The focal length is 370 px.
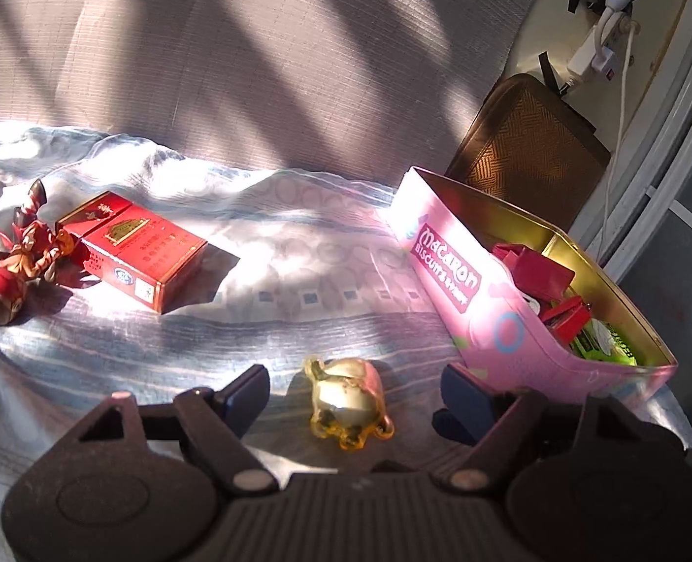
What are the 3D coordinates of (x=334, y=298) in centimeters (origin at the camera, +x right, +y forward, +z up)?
(-0.8, 26.1, -1.3)

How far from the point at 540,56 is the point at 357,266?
40.1 centimetres

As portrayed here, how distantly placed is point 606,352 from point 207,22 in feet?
1.758

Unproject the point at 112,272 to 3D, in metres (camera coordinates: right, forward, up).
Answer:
(-0.132, 0.177, 0.005)

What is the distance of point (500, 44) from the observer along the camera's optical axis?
0.357 metres

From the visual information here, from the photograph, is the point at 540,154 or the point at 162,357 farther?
the point at 540,154

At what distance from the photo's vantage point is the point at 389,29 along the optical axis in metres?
0.323

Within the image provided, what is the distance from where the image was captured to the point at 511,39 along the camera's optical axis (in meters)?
0.355

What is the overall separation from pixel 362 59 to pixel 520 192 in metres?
0.324

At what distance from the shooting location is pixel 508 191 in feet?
1.670

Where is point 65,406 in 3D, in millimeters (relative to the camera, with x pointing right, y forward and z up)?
(-124, 119, -54)

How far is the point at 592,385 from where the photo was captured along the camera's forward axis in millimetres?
211

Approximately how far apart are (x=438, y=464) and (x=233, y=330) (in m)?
0.134

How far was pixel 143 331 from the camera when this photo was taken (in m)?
0.172

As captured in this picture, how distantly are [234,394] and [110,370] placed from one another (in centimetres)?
8.2

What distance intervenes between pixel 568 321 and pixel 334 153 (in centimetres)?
31.4

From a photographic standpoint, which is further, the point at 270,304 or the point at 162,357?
the point at 270,304

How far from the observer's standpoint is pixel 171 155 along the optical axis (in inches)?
12.66

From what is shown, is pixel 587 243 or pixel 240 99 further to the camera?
pixel 587 243

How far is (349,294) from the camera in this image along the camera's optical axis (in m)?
0.272

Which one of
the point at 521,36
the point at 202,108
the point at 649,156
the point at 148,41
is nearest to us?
the point at 148,41

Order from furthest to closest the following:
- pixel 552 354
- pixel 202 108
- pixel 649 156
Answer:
pixel 649 156 > pixel 202 108 > pixel 552 354

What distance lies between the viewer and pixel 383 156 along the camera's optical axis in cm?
43.3
